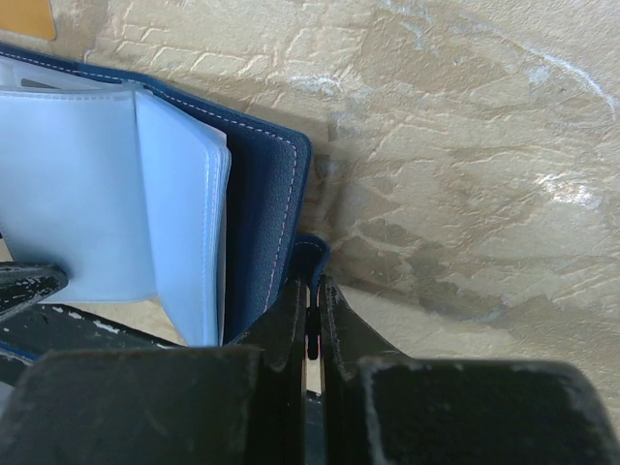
Distance from the jaw tips to the navy bifold card holder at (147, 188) along the approach axis? Roughly is fine. Tell me briefly.
About 2 cm, forward only.

Camera distance of the yellow-gold VIP card? Roughly is fine. Tell me briefly.
Close to 14 cm.

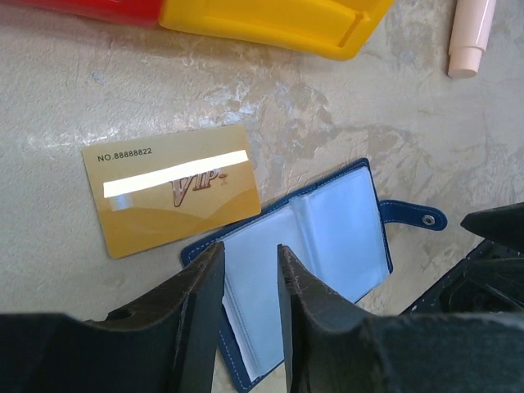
Distance from the jaw tips to the blue strap along the approach axis? Roughly is fine. Tell me briefly.
About 8 cm, forward only.

Camera distance of the yellow-gold card? Roughly is fine. Tell me briefly.
Close to 16 cm.

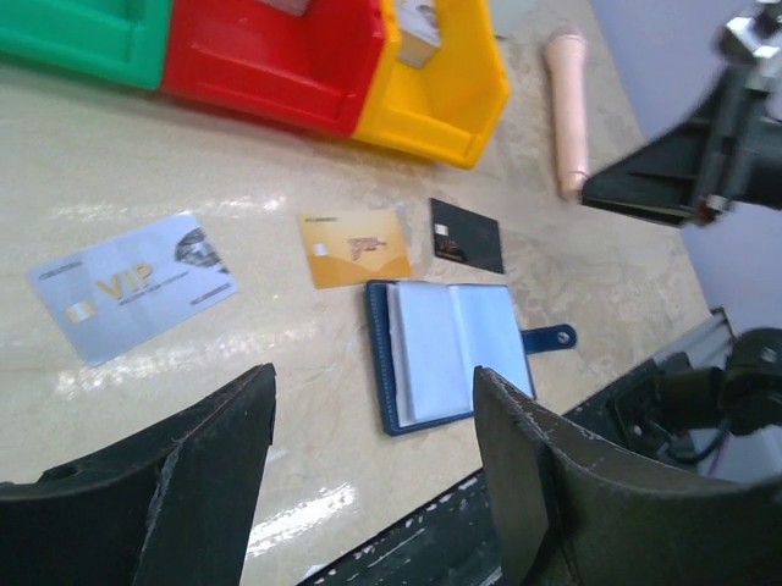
Distance from the jaw tips to the pale credit card at (113, 293) along the approach axis? Roughly is fine. Tell me briefly.
About 8 cm, forward only.

Camera distance of the yellow-gold VIP card at (354, 247)? Roughly is fine. Tell me briefly.
Close to 33 cm.

